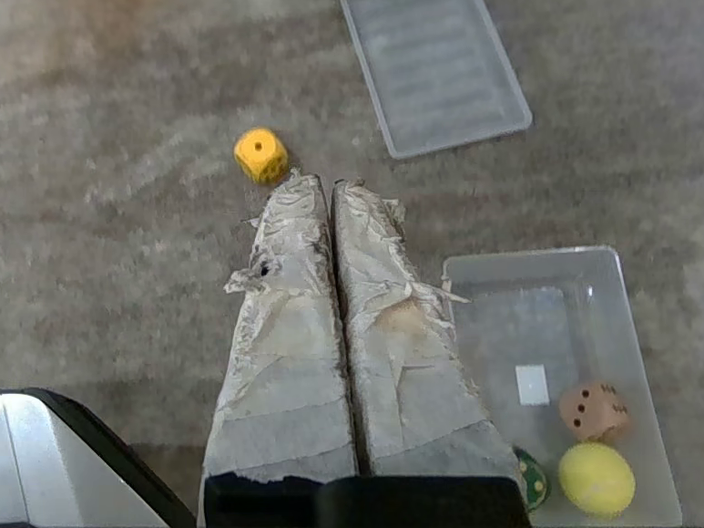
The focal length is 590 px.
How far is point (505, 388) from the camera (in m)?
0.642
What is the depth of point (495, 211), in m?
0.711
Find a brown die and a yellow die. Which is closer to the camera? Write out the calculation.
Brown die: at (592, 412), depth ≈ 57.4 cm
Yellow die: at (261, 154), depth ≈ 71.1 cm
Depths: 57.4 < 71.1
Closer: brown die
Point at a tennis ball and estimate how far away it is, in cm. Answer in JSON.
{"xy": [596, 479], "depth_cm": 55.5}
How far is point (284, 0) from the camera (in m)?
0.846
